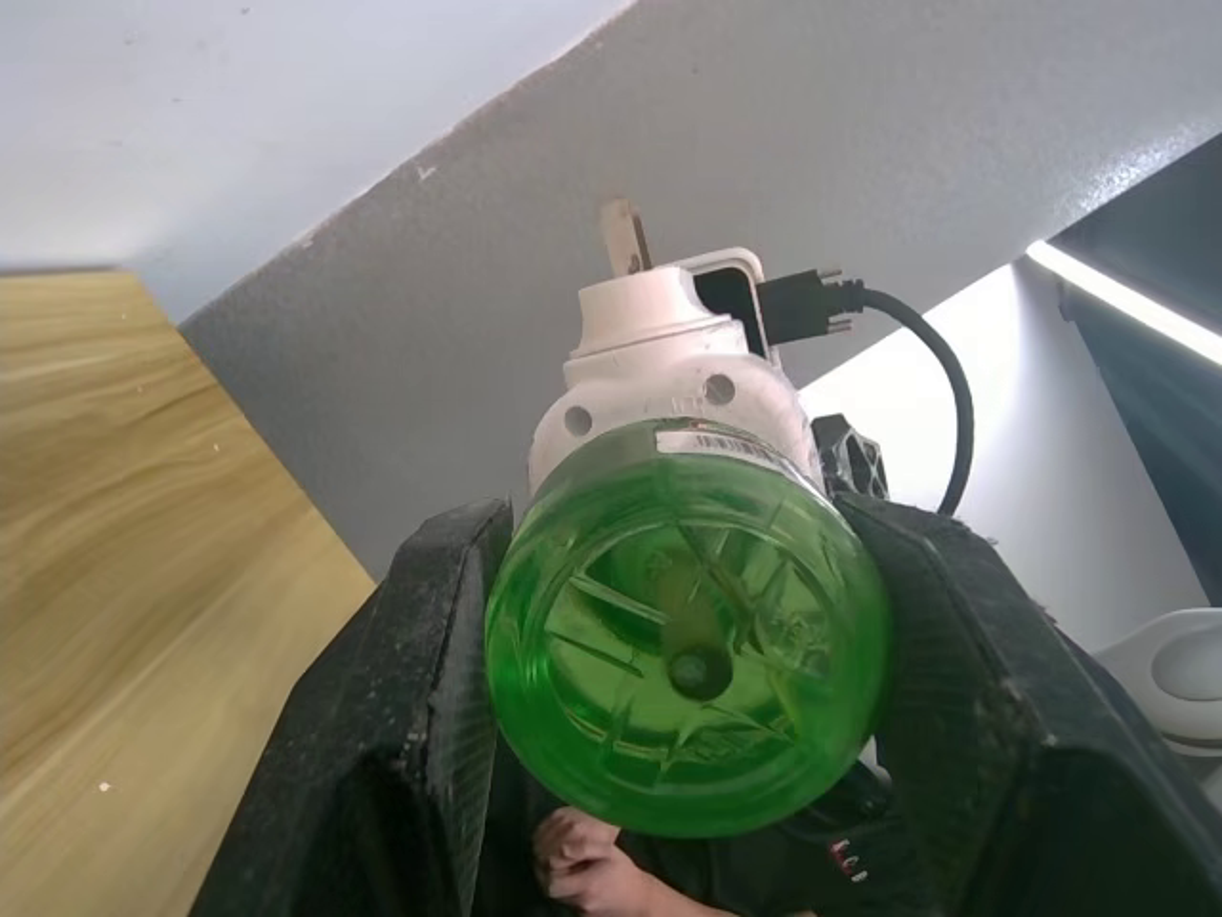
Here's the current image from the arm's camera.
Q: I'm wondering whether the green translucent plastic liquid bottle at <690, 625> is less wide than 0.02 m. Write 1 for yes and 0 for no.
A: 0
